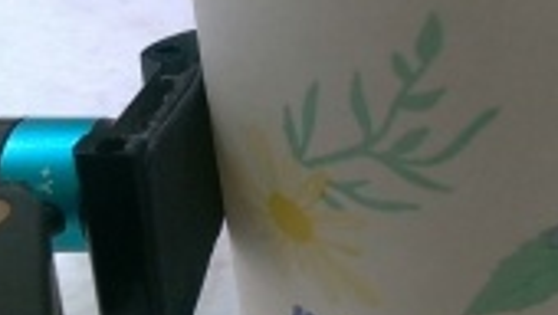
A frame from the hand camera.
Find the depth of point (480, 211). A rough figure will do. 0.07 m, roughly.
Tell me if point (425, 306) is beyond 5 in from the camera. No
